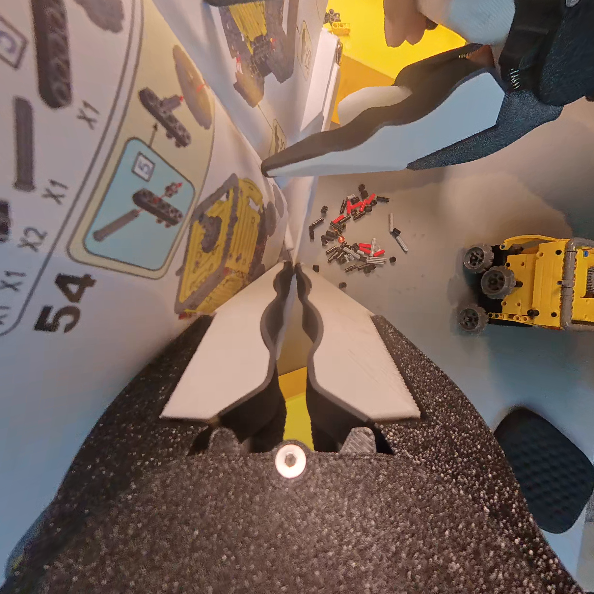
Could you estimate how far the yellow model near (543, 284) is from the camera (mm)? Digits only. 284
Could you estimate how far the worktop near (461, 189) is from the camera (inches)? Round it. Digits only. 14
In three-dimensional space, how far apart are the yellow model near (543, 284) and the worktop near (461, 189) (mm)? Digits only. 164
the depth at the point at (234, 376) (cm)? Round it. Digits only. 7
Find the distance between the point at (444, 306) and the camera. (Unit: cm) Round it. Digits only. 37
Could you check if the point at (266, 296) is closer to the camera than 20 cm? yes
